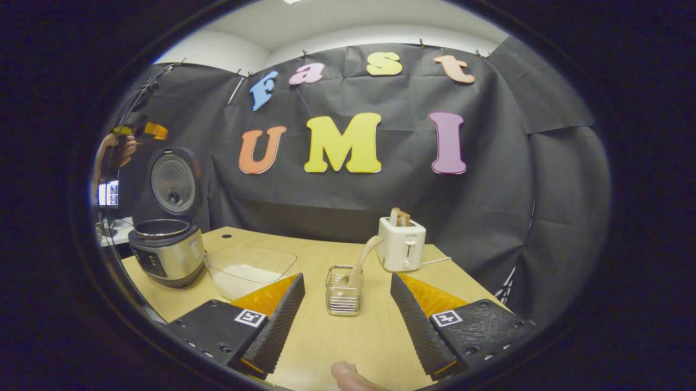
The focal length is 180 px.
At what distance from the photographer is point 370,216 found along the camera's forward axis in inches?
29.10

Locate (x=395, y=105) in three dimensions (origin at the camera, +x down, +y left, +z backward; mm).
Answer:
(-532, -219, -634)

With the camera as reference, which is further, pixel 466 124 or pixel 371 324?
pixel 466 124

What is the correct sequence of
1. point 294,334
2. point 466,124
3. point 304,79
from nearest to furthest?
point 294,334 → point 466,124 → point 304,79

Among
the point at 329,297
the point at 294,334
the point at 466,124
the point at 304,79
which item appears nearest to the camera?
the point at 294,334

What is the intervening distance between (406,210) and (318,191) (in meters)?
0.39

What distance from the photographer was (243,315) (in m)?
0.07

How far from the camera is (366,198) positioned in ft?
2.40

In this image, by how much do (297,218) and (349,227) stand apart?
0.827 feet

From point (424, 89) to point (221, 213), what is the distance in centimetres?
139.7

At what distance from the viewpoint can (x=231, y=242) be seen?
26.14 inches

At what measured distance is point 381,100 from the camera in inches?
25.52

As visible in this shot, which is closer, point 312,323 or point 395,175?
point 312,323

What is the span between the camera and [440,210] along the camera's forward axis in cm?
66.5

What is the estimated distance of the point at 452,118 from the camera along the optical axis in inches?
22.40

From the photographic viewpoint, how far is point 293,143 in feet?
2.58

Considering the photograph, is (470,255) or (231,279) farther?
(470,255)

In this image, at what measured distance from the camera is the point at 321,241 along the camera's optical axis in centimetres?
79.7

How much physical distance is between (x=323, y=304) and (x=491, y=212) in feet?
2.50

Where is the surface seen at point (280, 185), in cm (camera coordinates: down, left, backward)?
(-14.8, 31.8, -82.7)

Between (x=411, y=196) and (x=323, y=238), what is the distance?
1.445 feet

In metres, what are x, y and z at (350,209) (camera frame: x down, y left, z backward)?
(-0.011, -0.024, -0.755)

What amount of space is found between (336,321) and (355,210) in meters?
0.53
